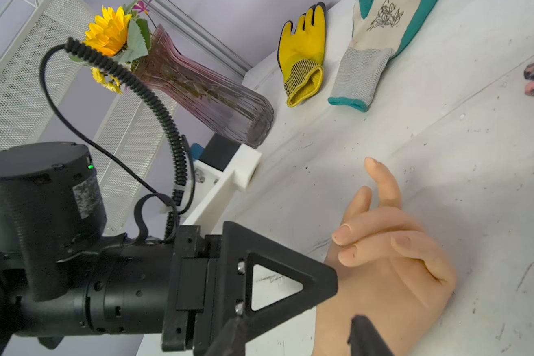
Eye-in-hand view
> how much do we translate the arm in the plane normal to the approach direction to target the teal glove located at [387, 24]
10.6 cm right and 9.3 cm up
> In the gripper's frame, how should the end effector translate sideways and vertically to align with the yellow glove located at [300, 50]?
0.6 cm right and 5.8 cm up
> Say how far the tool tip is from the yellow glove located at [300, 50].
approx. 44.1 cm
